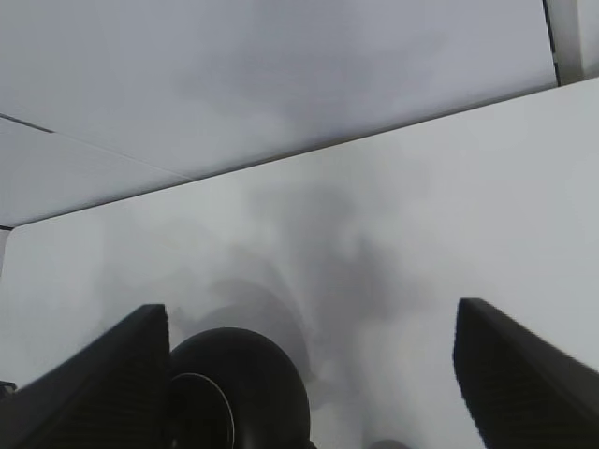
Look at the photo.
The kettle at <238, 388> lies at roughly twenty-seven centimetres from the camera.
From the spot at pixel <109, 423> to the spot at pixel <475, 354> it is eight centimetres.
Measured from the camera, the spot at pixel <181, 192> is fifty-five centimetres away.
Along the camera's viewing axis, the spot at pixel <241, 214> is fifty centimetres out.
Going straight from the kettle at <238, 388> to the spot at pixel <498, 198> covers twenty-four centimetres.
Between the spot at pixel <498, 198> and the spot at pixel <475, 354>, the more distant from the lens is the spot at pixel <498, 198>.
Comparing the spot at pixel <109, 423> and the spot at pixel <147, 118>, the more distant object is the spot at pixel <147, 118>.
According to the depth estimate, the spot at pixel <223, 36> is twenty-nine centimetres from the camera.
